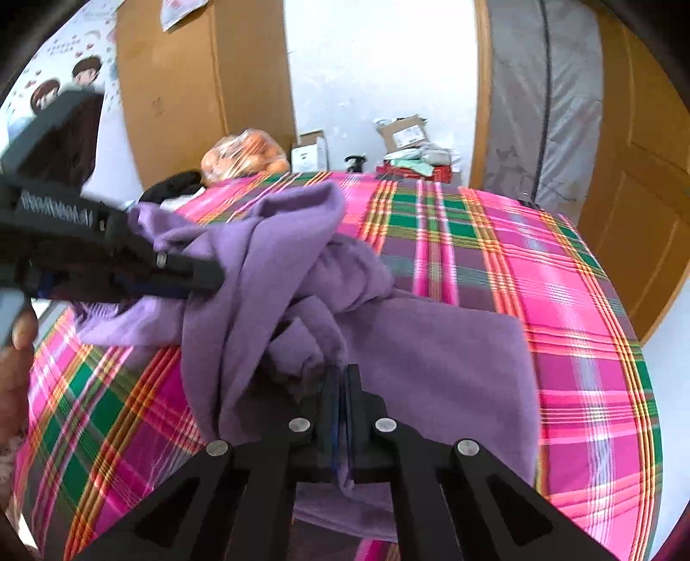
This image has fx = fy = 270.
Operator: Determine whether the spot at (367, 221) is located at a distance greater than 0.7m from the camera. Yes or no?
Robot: No.
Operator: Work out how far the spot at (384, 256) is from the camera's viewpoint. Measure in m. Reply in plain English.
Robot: Along the camera's viewing axis, the spot at (384, 256) is 0.260m out.
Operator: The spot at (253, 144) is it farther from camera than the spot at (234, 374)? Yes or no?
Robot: Yes.
